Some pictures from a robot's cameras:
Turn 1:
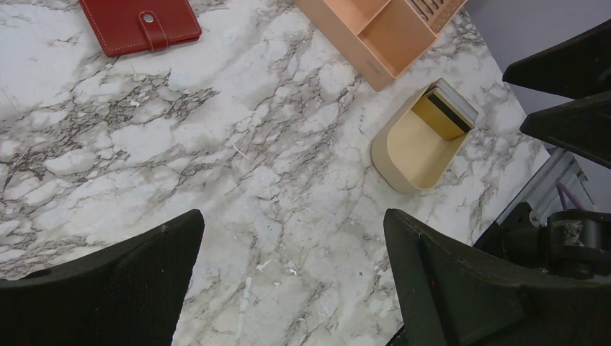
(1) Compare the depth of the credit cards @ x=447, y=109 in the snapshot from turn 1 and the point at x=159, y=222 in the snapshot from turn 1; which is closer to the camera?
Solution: the point at x=159, y=222 in the snapshot from turn 1
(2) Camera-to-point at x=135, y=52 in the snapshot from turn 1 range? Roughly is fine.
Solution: about 33 centimetres
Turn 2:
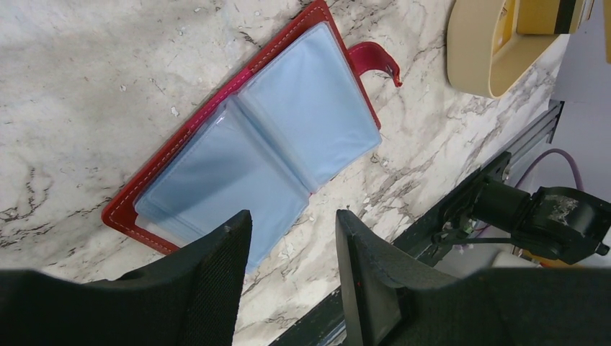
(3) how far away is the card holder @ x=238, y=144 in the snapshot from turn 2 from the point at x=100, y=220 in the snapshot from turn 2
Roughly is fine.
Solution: about 7 centimetres
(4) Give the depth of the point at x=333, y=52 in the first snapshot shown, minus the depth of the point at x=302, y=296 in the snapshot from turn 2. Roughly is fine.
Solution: 18 centimetres
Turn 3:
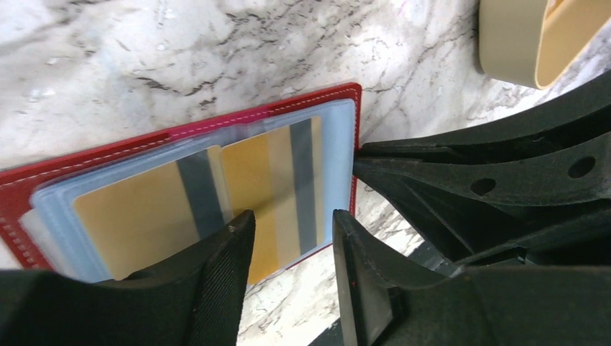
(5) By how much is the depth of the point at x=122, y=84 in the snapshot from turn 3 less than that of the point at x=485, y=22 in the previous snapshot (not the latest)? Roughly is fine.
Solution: 13 centimetres
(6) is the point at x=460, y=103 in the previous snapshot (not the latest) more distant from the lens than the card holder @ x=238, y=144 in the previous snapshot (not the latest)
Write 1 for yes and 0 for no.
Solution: 1
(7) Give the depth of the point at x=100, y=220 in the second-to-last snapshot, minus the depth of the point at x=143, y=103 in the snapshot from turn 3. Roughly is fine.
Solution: 3 centimetres
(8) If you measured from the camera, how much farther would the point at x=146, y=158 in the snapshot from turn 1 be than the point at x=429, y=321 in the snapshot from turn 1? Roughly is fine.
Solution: about 23 centimetres
